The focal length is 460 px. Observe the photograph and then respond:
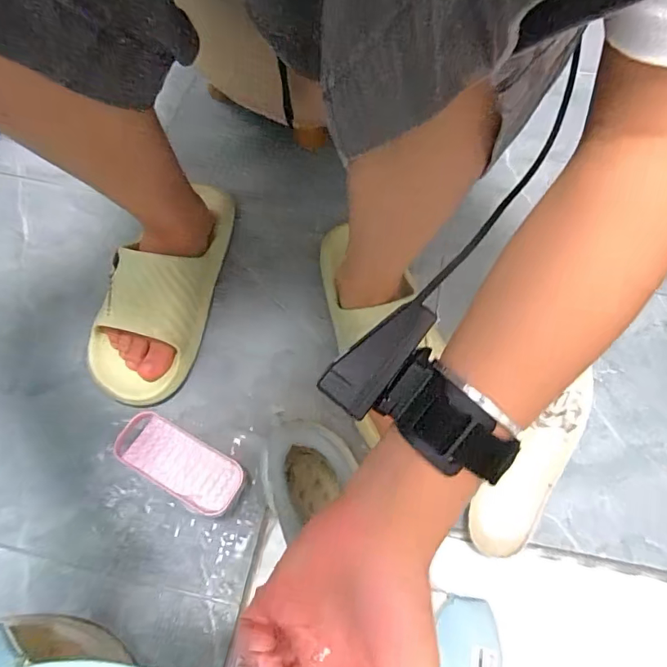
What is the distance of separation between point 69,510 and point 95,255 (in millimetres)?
288

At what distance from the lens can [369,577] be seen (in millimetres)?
211

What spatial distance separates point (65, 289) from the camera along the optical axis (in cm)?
53.9

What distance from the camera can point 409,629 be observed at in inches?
7.88

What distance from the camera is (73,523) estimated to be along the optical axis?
42.8 centimetres

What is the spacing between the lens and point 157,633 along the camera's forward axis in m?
0.384

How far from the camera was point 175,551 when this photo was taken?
1.341 ft

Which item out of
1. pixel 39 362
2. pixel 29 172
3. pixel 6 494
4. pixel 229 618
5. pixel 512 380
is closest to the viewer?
pixel 512 380

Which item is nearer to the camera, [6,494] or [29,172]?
[6,494]

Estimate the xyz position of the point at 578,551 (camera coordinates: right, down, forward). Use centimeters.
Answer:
(21.9, 19.5, 40.6)

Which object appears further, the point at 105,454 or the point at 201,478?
the point at 105,454

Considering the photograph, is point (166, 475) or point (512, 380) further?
point (166, 475)

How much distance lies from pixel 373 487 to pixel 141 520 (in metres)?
0.291

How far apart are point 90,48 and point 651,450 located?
1.799ft

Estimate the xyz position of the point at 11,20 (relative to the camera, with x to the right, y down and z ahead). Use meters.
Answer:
(-0.136, -0.133, 0.200)

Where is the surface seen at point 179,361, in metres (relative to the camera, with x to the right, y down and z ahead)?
(-0.154, 0.028, 0.469)

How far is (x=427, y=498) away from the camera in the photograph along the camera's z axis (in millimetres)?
215

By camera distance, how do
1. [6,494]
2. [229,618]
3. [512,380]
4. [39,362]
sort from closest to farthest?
1. [512,380]
2. [229,618]
3. [6,494]
4. [39,362]

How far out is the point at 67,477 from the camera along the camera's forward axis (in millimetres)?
451

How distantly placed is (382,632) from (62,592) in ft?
1.073

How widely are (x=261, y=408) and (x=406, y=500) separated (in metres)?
0.274

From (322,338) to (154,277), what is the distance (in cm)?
18.1

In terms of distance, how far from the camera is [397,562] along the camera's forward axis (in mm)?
210
